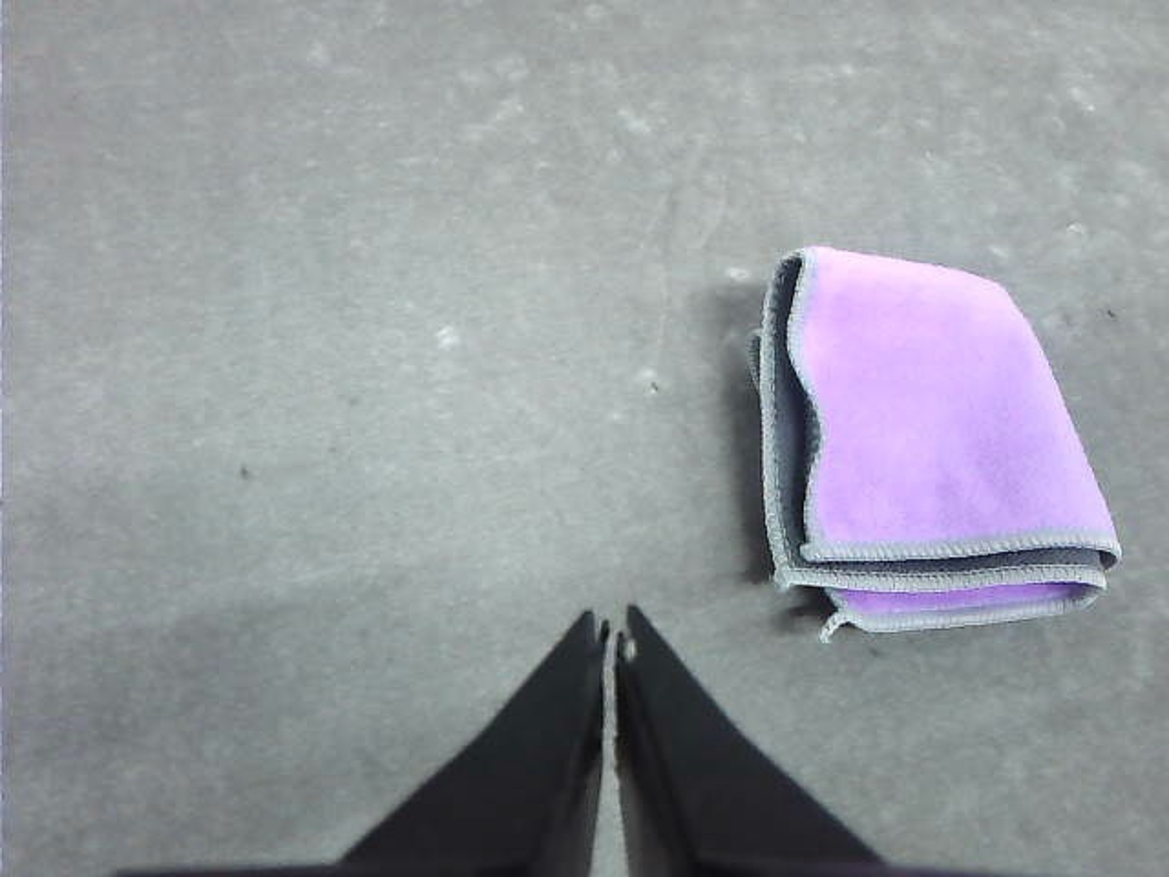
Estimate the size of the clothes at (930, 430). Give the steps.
True span ≈ 13.4 cm
Endpoints: (913, 263), (952, 627)
Span in the image = √((952 − 913)² + (627 − 263)²) = 366 px
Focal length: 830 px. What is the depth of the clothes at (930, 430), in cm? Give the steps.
Distance = focal length × true span ÷ span in the image = 830 × 13.4 ÷ 366 = 30.4 cm
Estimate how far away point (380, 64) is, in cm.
37.2
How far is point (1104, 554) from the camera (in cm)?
29.1
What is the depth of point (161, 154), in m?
0.330
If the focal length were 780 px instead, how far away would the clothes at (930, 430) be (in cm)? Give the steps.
Distance = focal length × true span ÷ span in the image = 780 × 13.4 ÷ 366 = 28.6 cm
